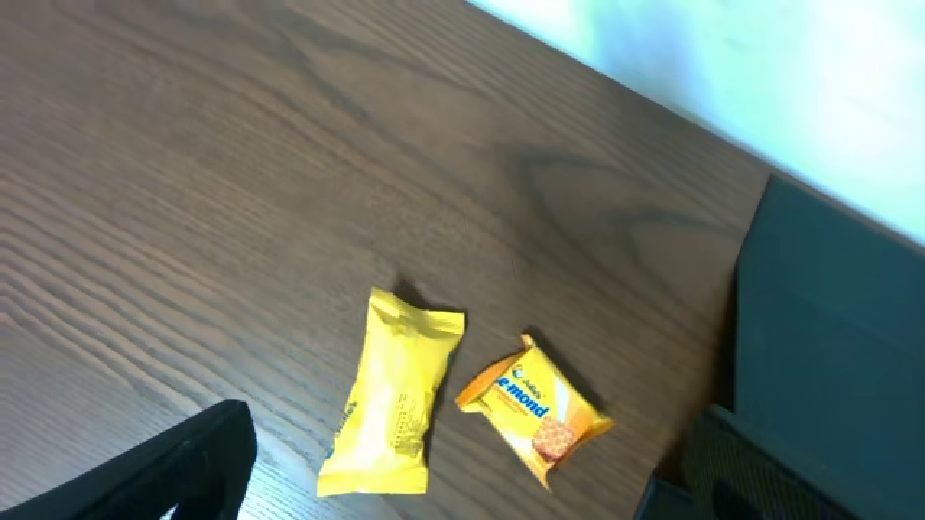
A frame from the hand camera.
> To center the gripper's aim on the yellow packet near column 373, row 462, which vertical direction in the camera picture?
down
> Given the gripper's current pointing direction, how far ahead of the fingertips is the yellow packet near column 373, row 462 (m)?
approx. 0.119 meters
> What side-to-side motion aligns the claw with the yellow packet near column 373, row 462 (m)?
left: 0.053 meters
